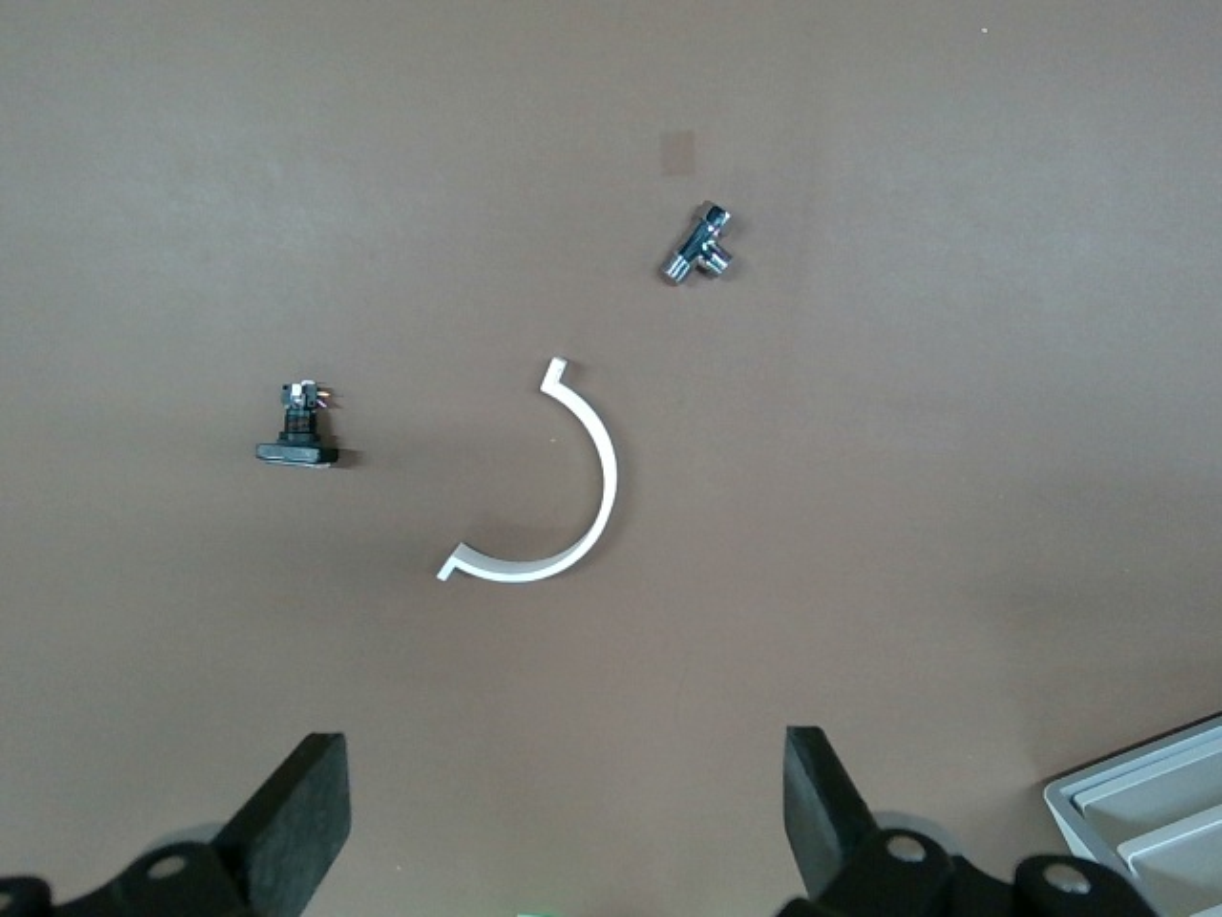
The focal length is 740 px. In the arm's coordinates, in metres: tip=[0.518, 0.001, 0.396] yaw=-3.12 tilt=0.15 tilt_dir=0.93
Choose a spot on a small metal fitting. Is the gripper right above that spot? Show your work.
Small metal fitting: pixel (697, 253)
Going straight down, the gripper lands at: (653, 438)
Offset right in the image ~ 0.033 m
Offset up in the image ~ 0.133 m
Image right, in the arm's axes = (cos(yaw), sin(yaw)) = (cos(-3.12), sin(-3.12)) = (-1.000, -0.022)
Image up, in the arm's axes = (-sin(yaw), cos(yaw)) = (0.022, -1.000)
Move = offset right * image right + offset up * image up = 0.033 * (-1.000, -0.022) + 0.133 * (0.022, -1.000) = (-0.030, -0.134) m
Target = tip + move = (0.518, 0.001) + (-0.030, -0.134) = (0.488, -0.133) m
Length of the move = sqrt((-0.030)**2 + (-0.134)**2) = 0.137 m
Lined up (within 0.02 m)? 0.137 >= 0.02, so no
